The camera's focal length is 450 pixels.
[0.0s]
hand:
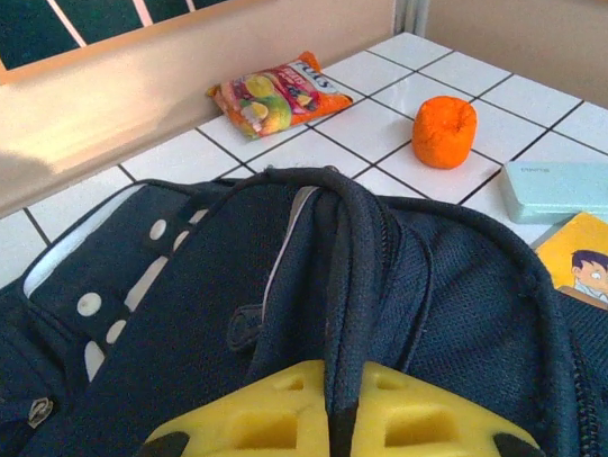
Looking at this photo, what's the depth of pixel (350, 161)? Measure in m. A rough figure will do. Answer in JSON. {"estimate_m": 0.48}
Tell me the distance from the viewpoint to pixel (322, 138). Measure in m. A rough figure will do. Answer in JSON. {"estimate_m": 0.52}
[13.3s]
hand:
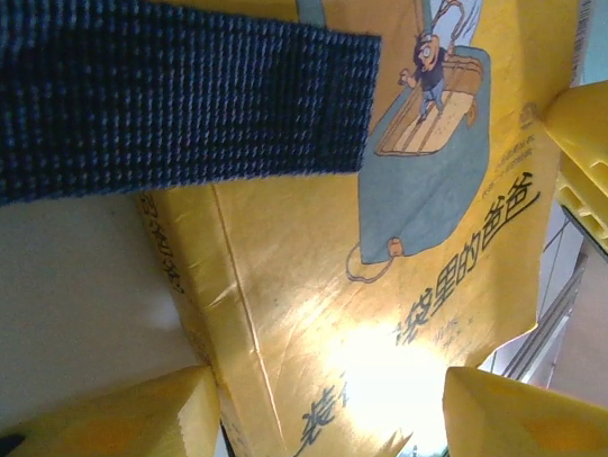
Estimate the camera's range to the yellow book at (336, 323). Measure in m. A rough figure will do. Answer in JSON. {"estimate_m": 0.11}
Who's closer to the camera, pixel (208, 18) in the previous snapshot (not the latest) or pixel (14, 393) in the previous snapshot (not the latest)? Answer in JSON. {"estimate": "pixel (14, 393) in the previous snapshot (not the latest)"}
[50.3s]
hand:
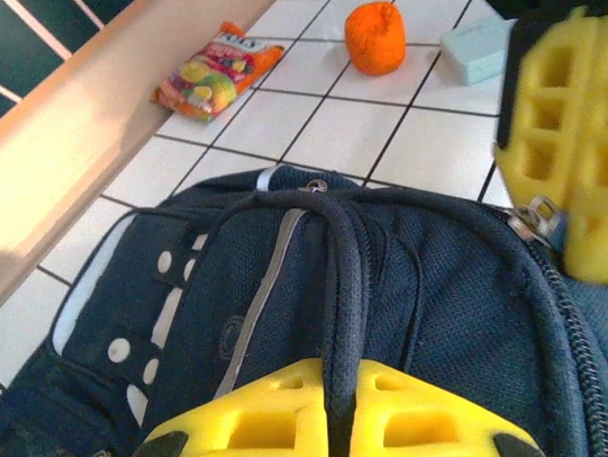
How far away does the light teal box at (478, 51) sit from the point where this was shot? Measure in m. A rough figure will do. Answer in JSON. {"estimate_m": 0.42}
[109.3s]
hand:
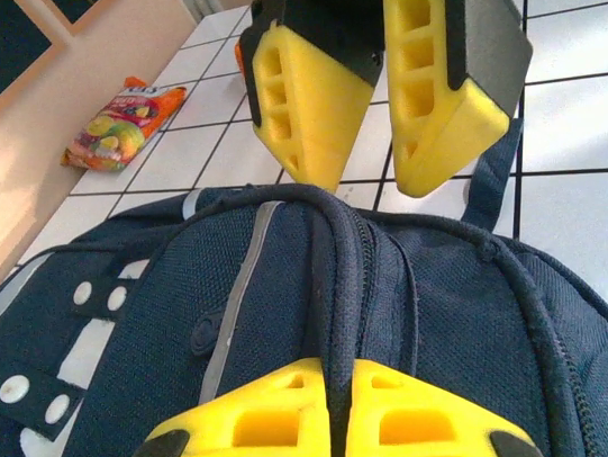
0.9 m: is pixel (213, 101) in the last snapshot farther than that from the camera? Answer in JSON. {"estimate": false}
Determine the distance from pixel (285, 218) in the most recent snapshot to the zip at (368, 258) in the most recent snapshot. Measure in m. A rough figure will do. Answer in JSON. {"estimate_m": 0.03}
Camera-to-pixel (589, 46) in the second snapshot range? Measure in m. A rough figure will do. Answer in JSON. {"estimate_m": 0.21}
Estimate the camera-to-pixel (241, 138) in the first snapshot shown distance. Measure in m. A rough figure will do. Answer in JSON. {"estimate_m": 0.52}
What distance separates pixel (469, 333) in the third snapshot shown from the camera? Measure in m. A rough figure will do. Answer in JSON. {"estimate_m": 0.10}
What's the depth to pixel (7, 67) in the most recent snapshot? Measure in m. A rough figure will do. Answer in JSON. {"estimate_m": 0.53}
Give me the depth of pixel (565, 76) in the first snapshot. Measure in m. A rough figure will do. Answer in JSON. {"estimate_m": 0.60}
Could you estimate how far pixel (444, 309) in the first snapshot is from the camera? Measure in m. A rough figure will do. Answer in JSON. {"estimate_m": 0.11}
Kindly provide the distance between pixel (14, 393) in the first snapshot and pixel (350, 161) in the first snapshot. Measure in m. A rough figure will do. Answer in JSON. {"estimate_m": 0.35}
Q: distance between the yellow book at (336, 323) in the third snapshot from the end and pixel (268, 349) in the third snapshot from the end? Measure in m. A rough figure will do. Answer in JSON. {"estimate_m": 0.02}
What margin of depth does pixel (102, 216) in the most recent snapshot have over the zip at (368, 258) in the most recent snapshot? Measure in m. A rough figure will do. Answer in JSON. {"estimate_m": 0.38}
